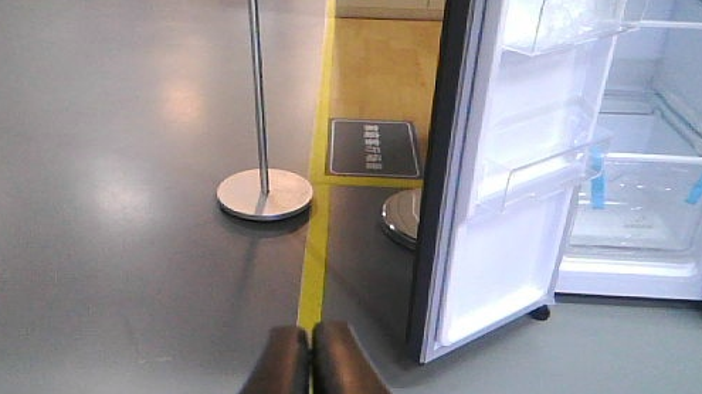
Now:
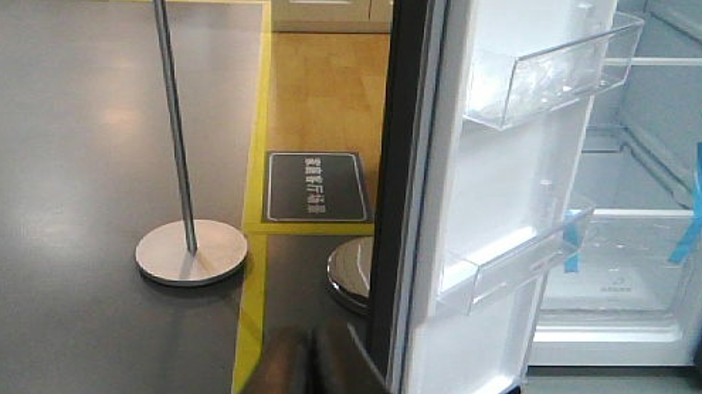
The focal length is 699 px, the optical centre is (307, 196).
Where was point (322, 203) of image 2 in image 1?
[379, 161]
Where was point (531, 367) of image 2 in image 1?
[558, 294]
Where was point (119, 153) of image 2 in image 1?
[198, 115]
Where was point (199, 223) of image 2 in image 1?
[271, 171]
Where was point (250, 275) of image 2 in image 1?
[315, 215]
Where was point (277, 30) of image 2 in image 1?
[340, 15]
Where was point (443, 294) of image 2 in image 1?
[481, 199]
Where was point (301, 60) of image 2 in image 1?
[362, 42]
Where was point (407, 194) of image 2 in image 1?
[456, 110]
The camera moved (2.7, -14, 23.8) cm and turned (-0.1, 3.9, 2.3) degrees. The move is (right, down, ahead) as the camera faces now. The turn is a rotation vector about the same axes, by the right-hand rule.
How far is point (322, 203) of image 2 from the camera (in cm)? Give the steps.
Same point in image 1: (379, 161)
Lens distortion: small
With the camera's turn undone = (379, 161) rotated by (0.1, -3.9, -2.3) degrees = (330, 158)
Disparity in y = 158 − 203 = -45 px
Pixels from centre = 158 − 196 = -38 px
Depth = (focal length × move down − pixels from centre × move ahead) / disparity = (699 × (-14) − (-38) × 23.8) / (-45) = (-9786 − (-904.4)) / (-45) = -8881.6 / (-45) = 197.4 cm
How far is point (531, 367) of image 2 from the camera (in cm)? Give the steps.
Same point in image 1: (558, 294)
Lens distortion: small
With the camera's turn undone = (558, 294) rotated by (0.1, -3.9, -2.3) degrees = (509, 282)
Disparity in y = 282 − 367 = -85 px
Pixels from centre = 282 − 196 = 86 px
Depth = (focal length × move down − pixels from centre × move ahead) / disparity = (699 × (-14) − 86 × 23.8) / (-85) = (-9786 − 2046.8) / (-85) = -11832.8 / (-85) = 139.2 cm
